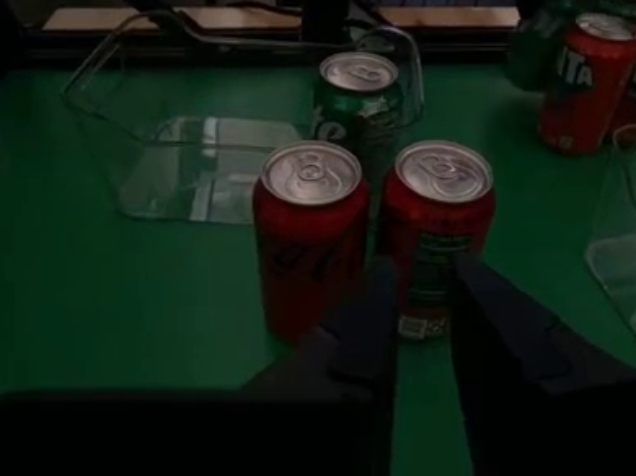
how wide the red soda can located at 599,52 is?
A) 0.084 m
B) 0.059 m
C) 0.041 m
B)

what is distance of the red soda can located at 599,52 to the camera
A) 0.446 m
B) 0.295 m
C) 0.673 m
A)

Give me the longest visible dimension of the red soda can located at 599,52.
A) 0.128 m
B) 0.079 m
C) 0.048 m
A)

